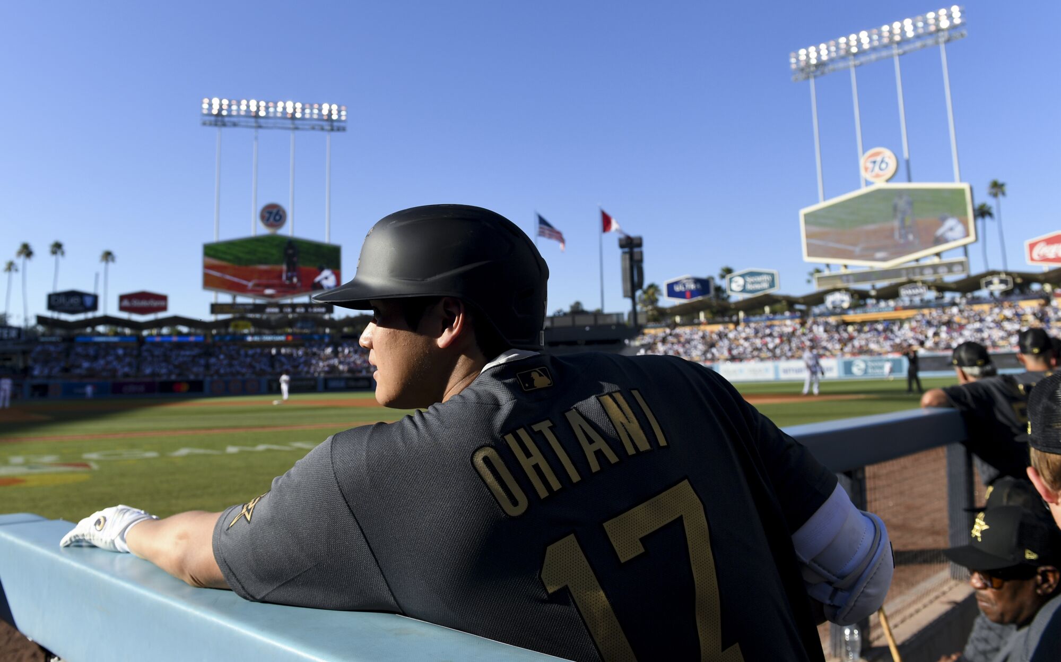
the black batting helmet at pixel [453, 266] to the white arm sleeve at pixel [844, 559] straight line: 67.0 cm
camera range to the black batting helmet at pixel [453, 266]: 99.1 cm
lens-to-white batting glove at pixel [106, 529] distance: 102.0 cm
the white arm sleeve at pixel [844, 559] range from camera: 108.6 cm
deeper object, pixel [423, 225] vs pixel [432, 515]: Pixel [423, 225]
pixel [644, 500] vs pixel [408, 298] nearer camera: Pixel [644, 500]
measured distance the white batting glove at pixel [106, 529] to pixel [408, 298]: 49.6 cm
